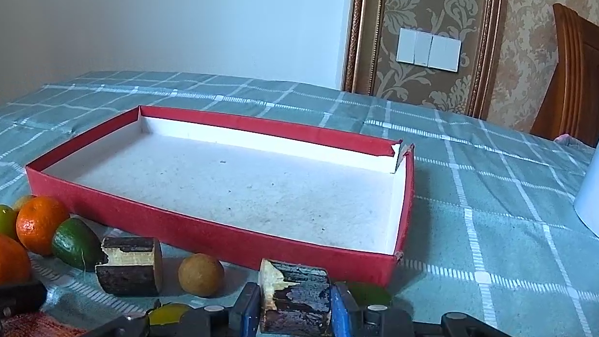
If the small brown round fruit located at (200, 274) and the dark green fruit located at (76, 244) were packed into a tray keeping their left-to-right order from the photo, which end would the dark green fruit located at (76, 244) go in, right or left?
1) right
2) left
2) left
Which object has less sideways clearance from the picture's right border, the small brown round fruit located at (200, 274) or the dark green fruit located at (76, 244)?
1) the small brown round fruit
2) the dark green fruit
1) the small brown round fruit
